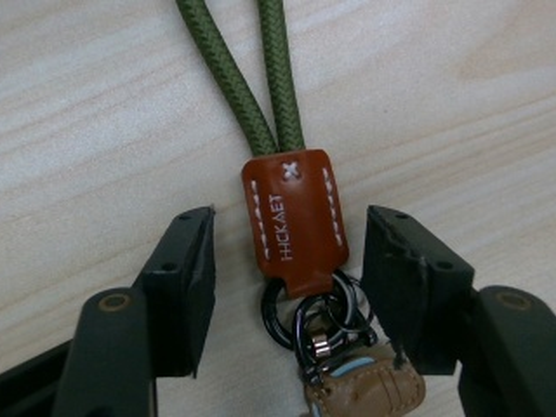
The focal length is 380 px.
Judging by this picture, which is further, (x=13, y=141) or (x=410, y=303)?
(x=13, y=141)

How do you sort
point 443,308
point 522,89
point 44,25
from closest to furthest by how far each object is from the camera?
point 443,308 → point 44,25 → point 522,89

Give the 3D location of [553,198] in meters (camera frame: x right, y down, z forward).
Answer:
(0.088, -0.003, 0.124)

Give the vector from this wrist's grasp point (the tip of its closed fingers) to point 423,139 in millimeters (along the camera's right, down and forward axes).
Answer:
(40, -28, 2)

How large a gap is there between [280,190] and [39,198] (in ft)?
0.222

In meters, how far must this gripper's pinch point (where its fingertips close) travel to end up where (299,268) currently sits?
0.015

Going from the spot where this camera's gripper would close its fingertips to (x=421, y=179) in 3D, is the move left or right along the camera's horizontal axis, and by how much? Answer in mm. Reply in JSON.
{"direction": "right", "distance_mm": 39}

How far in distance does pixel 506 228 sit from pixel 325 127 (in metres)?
0.066

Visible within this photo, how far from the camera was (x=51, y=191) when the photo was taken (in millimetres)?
102

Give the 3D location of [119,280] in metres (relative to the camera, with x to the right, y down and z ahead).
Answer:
(-0.046, 0.021, 0.107)

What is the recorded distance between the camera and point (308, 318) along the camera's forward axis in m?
0.109

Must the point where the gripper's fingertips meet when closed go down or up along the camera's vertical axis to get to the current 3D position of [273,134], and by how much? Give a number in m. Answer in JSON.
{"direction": "up", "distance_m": 0.029}

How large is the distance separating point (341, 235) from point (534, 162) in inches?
2.74

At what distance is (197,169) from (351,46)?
0.058 metres

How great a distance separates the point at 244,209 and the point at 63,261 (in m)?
0.053

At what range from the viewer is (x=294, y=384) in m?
0.116

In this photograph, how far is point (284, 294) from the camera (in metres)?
0.110

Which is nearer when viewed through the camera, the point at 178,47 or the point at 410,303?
the point at 410,303

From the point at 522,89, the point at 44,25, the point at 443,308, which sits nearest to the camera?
the point at 443,308

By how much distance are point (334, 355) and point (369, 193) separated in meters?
0.049

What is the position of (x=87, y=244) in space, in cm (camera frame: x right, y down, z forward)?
(-5.4, 1.0, 10.5)

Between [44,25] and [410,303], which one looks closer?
[410,303]

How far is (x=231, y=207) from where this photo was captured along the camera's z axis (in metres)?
0.110

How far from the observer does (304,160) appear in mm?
100

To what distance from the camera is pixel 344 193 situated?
114 millimetres

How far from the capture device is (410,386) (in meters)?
0.112

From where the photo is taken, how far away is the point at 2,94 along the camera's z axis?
0.099m
